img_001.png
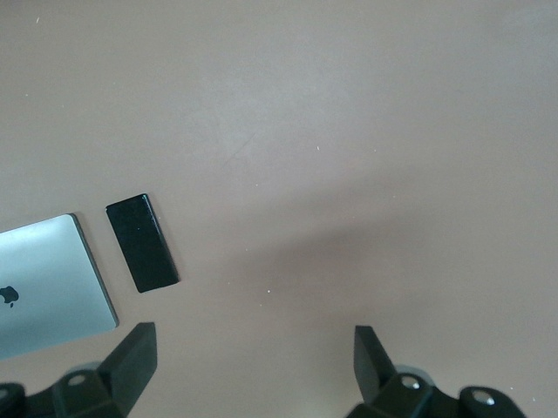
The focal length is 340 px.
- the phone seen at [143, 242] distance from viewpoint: 56.0 cm.
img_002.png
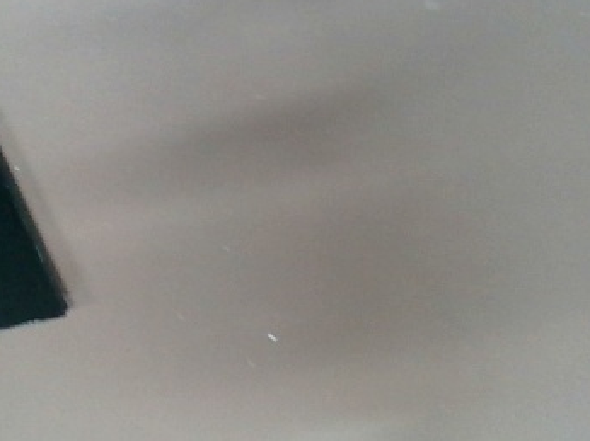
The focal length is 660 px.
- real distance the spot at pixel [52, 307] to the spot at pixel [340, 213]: 22.0 cm.
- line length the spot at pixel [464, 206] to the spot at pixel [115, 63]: 24.8 cm.
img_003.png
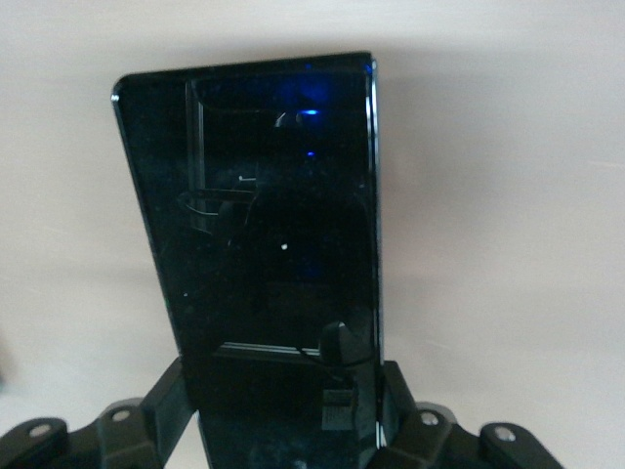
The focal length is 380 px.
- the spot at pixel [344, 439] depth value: 14.3 cm.
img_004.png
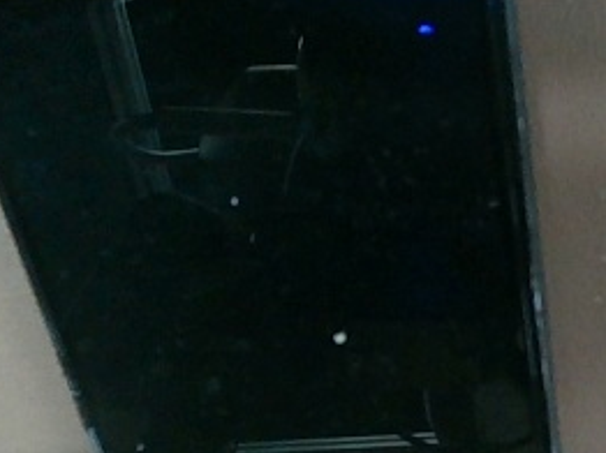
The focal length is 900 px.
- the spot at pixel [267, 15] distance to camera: 10.7 cm.
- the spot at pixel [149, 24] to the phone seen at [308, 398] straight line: 5.3 cm.
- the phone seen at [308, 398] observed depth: 12.6 cm.
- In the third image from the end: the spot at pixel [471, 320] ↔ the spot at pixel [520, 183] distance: 10.9 cm.
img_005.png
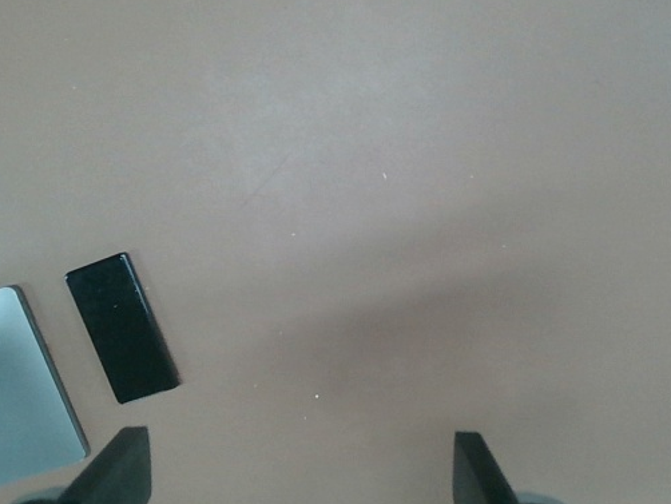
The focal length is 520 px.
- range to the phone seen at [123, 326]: 56.6 cm.
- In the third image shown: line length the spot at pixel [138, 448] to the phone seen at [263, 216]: 6.8 cm.
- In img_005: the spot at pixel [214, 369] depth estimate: 57.5 cm.
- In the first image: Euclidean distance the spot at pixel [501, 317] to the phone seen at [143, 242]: 62.4 cm.
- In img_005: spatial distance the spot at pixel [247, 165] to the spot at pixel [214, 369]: 22.8 cm.
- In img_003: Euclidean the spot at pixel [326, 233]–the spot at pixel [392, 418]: 6.4 cm.
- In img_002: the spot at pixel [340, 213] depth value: 45.7 cm.
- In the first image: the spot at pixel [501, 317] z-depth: 57.6 cm.
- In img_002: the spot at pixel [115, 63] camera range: 40.3 cm.
